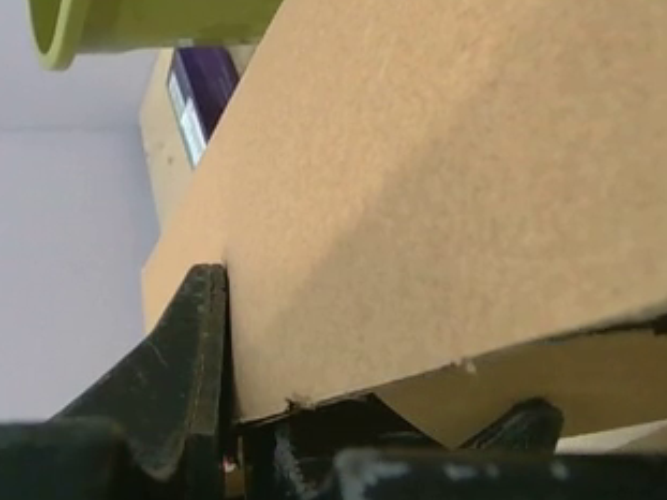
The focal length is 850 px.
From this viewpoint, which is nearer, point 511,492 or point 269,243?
point 511,492

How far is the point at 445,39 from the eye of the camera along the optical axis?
85 millimetres

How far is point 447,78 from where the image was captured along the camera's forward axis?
0.275 feet

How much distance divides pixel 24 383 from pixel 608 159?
2.531 feet

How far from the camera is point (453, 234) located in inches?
3.13

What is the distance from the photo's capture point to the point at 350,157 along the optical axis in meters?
0.10

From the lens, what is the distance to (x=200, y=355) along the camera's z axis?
0.10 m

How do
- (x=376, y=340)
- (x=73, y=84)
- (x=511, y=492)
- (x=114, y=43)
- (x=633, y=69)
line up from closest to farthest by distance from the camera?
(x=511, y=492) < (x=633, y=69) < (x=376, y=340) < (x=114, y=43) < (x=73, y=84)

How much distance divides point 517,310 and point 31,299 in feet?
2.60

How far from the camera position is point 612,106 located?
0.06 m

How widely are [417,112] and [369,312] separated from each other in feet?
0.07

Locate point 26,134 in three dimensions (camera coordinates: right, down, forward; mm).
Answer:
(-332, -125, 881)

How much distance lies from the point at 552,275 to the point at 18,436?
45 millimetres

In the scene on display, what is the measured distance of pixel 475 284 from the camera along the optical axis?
7.6cm

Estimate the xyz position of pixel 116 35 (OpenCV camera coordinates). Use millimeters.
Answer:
(-111, -110, 419)

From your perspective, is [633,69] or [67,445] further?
[633,69]

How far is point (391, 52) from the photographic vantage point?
0.312 ft

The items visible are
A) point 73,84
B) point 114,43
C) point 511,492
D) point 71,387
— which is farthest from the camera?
point 73,84

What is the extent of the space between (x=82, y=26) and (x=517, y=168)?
36.7cm

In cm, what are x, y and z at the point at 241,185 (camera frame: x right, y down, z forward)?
(-1.5, -1.0, 13.6)

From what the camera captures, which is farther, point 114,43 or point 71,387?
point 71,387

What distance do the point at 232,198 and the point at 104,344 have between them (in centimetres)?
70.7

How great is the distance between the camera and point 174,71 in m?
0.65
